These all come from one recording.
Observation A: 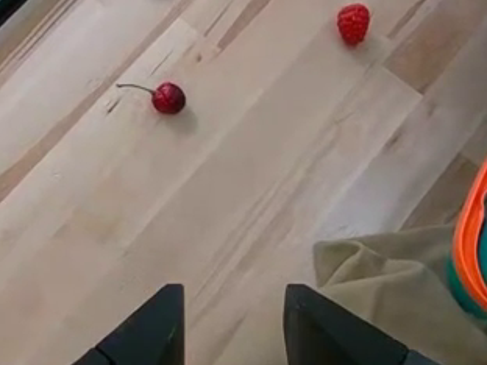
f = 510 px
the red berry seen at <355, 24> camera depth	0.380 m
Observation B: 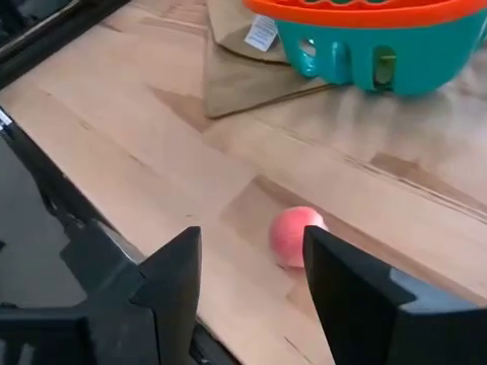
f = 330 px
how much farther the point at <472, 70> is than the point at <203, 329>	0.063 m
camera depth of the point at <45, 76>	0.432 m
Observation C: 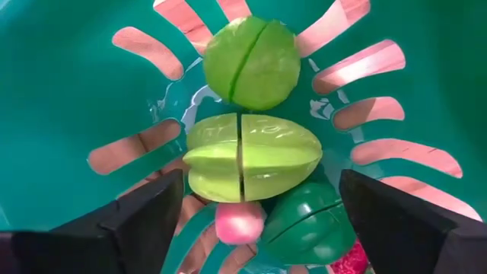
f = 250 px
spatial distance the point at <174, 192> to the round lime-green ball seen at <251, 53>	0.071 m
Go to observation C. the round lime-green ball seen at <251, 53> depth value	0.115 m
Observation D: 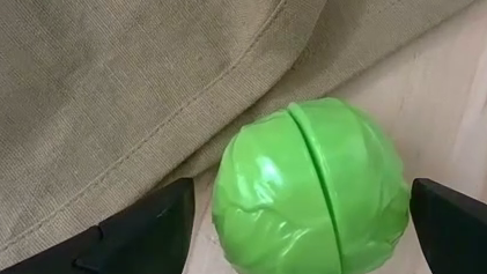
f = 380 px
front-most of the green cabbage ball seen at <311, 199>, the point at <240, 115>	the green cabbage ball seen at <311, 199>
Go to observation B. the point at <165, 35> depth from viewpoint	0.406 m
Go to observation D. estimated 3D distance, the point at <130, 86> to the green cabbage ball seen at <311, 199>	0.063 m
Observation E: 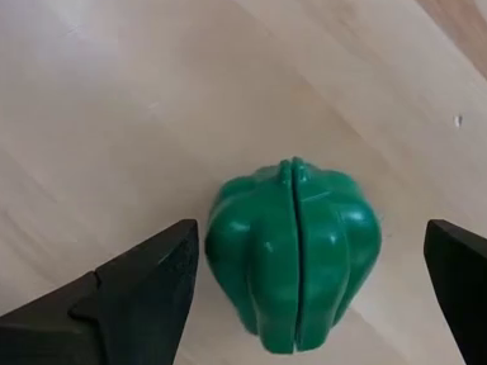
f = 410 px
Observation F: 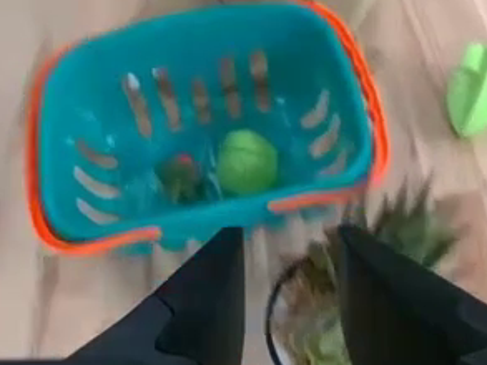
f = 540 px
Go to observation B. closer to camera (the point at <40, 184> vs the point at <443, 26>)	the point at <443, 26>
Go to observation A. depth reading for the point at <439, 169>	0.375 m
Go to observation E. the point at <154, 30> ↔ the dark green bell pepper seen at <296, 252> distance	0.088 m
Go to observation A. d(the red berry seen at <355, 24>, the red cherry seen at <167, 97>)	0.145 m
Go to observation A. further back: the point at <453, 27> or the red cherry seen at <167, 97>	the point at <453, 27>
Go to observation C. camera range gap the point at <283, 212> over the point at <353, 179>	0.042 m
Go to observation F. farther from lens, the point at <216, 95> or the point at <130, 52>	the point at <216, 95>
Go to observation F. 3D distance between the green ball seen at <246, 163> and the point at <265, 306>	0.105 m
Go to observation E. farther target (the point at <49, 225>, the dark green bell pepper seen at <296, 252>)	the point at <49, 225>
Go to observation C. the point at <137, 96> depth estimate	0.164 m
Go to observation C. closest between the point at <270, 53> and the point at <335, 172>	the point at <270, 53>
